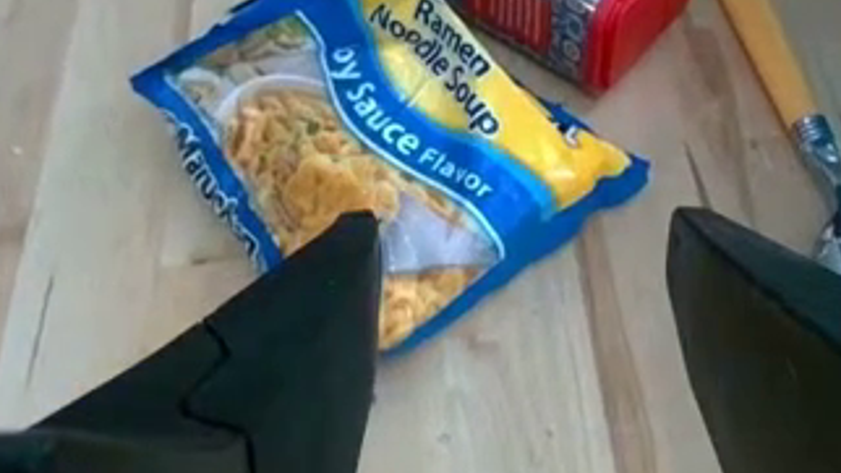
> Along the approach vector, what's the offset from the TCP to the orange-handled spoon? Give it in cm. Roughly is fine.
19cm
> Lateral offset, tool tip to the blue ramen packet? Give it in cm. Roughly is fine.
Left 4cm
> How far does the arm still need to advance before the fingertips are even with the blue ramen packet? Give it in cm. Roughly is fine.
14cm
